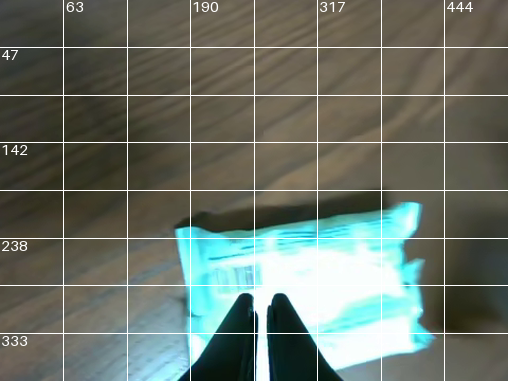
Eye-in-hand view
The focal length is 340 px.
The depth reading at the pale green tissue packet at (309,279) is 16.5 centimeters.
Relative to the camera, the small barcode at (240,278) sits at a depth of 15.9 centimeters.
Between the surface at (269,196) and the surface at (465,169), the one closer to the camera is the surface at (269,196).
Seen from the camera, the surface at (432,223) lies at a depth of 21.7 centimeters.
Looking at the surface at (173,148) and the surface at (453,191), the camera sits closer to the surface at (173,148).
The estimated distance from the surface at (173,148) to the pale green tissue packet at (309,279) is 9.4 centimeters.
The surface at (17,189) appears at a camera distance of 15.4 centimeters.
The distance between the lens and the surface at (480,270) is 22.5 centimeters.
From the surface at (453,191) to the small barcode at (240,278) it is 15.8 centimeters.
